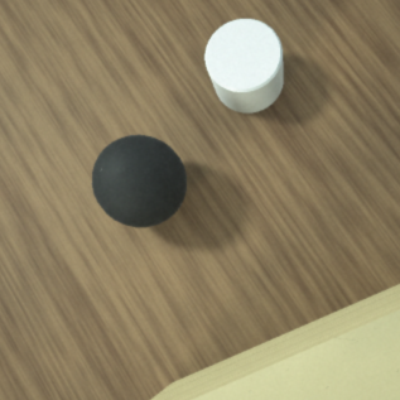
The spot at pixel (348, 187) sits 19cm from the camera.
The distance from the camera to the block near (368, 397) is 11cm.
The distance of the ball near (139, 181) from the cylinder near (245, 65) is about 7cm.
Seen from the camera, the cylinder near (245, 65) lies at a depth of 19cm.
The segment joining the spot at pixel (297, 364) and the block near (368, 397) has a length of 2cm.
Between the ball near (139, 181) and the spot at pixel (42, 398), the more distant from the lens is the spot at pixel (42, 398).
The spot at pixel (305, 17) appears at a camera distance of 21cm.
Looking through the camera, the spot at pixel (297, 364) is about 11cm away.
